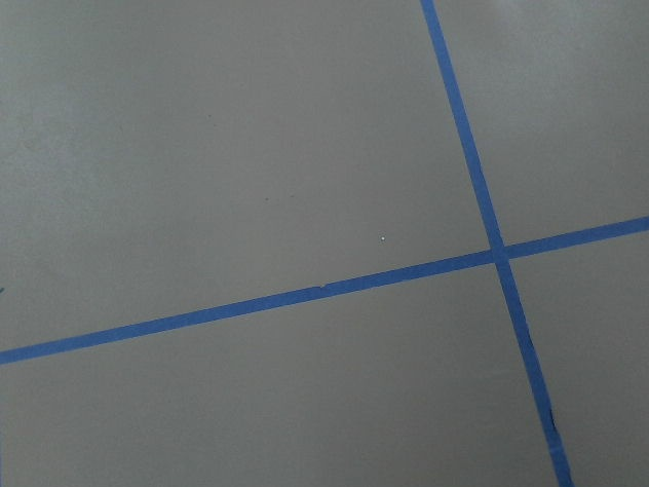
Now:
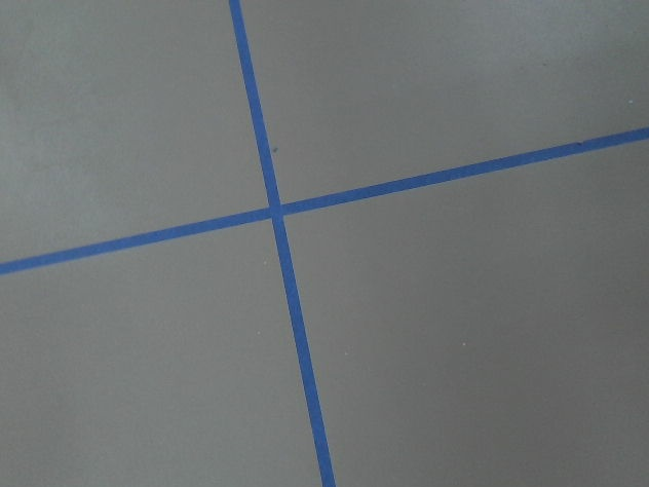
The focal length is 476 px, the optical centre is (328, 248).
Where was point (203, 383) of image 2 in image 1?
out of view
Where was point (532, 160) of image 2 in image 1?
[270, 305]
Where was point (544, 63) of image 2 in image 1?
[294, 193]
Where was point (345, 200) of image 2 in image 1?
[67, 348]
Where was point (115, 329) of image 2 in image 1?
out of view
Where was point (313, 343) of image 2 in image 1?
out of view
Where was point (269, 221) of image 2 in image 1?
out of view
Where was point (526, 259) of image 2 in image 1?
[252, 423]
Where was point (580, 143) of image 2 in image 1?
[325, 285]
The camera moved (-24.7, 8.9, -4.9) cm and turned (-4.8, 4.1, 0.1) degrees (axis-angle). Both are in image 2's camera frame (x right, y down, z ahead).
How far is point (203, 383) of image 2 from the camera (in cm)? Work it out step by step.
Match in image 1: out of view, so can't triangulate
Depth: about 39.7 cm
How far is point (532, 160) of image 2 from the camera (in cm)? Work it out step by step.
Match in image 1: (270, 305)
Lens distortion: small
Corrected for the turn = (270, 305) rotated by (4.8, -4.1, -0.1) degrees = (236, 265)
Parallax in x = 236 - 532 = -296 px
Pixels from centre = 236 - 328 = -92 px
Depth = (focal length * move right - pixels from centre * move ahead) / parallax = (476 * (-24.7) - (-92) * (-4.9)) / (-296) = (-11757.2 - 450.8) / (-296) = -12208 / (-296) = 41.2 cm
